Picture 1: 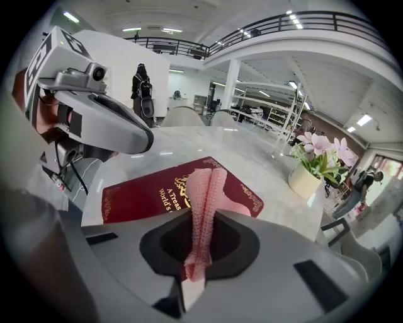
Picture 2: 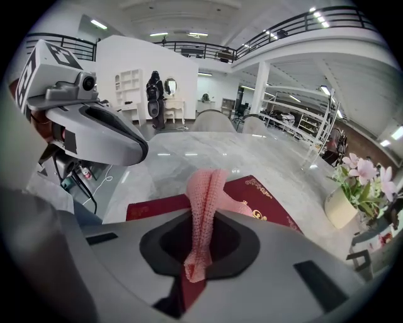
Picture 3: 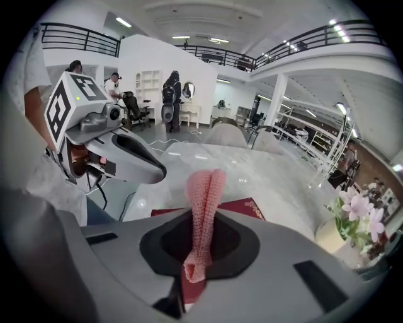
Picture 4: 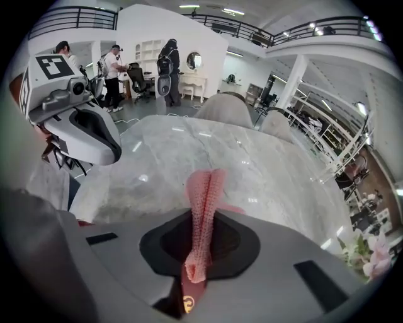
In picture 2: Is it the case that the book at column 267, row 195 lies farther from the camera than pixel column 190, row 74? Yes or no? No.
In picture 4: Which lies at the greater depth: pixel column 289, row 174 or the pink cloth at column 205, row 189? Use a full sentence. Comparing how far pixel column 289, row 174 and the pink cloth at column 205, row 189 are from the camera, the farther is pixel column 289, row 174.
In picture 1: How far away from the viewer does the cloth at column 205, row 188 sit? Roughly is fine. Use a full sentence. Along the camera's viewing axis, the cloth at column 205, row 188 is 4 in out.
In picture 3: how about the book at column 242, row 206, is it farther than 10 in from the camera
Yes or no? No.
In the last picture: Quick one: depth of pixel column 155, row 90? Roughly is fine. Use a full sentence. The distance from the camera to pixel column 155, row 90 is 97 in.
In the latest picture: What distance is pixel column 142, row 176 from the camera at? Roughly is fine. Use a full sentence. Relative to the camera, pixel column 142, row 176 sits at a depth of 7 in.
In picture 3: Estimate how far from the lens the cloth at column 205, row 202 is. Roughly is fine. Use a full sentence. Relative to the camera, the cloth at column 205, row 202 sits at a depth of 3 in.
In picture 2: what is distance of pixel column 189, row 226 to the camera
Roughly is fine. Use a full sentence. Pixel column 189, row 226 has a depth from the camera of 3 in.
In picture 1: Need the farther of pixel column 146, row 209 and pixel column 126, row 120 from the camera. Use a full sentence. Of pixel column 146, row 209 and pixel column 126, row 120, the one sitting further away is pixel column 146, row 209.
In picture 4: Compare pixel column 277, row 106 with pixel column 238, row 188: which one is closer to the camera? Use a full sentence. Of pixel column 277, row 106 and pixel column 238, row 188, the camera is closer to pixel column 238, row 188.
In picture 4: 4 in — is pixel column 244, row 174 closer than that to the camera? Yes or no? No.
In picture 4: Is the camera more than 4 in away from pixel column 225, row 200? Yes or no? Yes.
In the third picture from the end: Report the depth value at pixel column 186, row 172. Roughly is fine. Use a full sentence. The image puts pixel column 186, row 172 at a depth of 9 in.
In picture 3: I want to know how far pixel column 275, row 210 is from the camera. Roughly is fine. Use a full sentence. The image puts pixel column 275, row 210 at a depth of 9 in.
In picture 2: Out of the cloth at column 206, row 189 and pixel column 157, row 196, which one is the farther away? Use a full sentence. As for the cloth at column 206, row 189 and pixel column 157, row 196, the farther away is pixel column 157, row 196.
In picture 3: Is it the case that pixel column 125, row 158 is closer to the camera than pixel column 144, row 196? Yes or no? Yes.
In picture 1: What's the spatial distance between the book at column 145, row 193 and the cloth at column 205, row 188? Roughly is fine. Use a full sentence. Measured point to point, the book at column 145, row 193 and the cloth at column 205, row 188 are 4 in apart.
